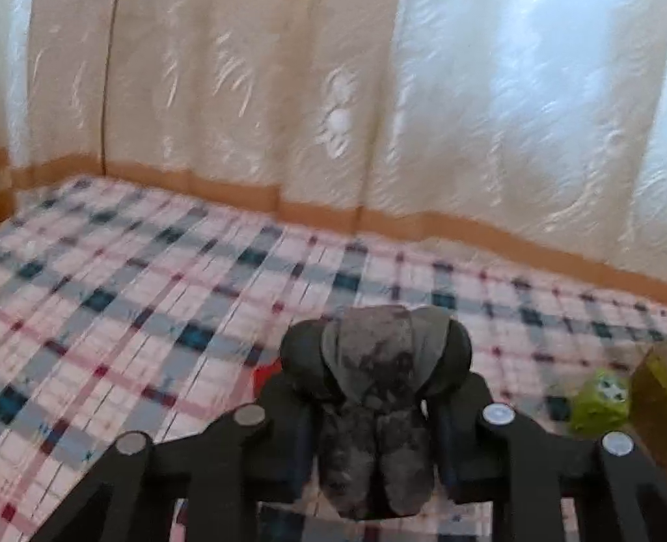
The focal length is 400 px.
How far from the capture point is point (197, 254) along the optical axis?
0.329 m

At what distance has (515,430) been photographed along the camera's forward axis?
0.232 feet

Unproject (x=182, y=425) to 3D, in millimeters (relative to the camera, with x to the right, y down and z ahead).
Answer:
(-82, 83, 191)

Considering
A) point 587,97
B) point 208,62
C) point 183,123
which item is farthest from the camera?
point 183,123

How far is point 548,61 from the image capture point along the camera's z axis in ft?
0.969

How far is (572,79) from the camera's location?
28.8 cm

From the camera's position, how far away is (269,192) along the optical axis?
15.63 inches

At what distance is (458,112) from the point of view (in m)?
0.332

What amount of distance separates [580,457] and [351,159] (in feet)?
1.082

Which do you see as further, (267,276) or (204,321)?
(267,276)

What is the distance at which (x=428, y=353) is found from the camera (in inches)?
3.51

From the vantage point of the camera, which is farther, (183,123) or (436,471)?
(183,123)

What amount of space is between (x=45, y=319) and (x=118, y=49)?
0.284 meters

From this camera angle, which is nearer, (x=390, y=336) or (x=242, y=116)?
(x=390, y=336)

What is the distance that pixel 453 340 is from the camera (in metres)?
0.091

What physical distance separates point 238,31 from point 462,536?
0.411m

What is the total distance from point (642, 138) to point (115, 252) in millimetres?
499

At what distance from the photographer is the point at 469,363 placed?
9.0cm

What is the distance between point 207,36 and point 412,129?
0.216m

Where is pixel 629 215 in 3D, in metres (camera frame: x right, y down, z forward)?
(0.317, -0.055, 0.339)

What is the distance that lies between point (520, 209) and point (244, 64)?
31.0 centimetres

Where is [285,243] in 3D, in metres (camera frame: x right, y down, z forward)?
(-0.045, -0.025, 0.370)

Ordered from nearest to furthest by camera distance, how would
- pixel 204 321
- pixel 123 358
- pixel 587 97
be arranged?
1. pixel 123 358
2. pixel 204 321
3. pixel 587 97
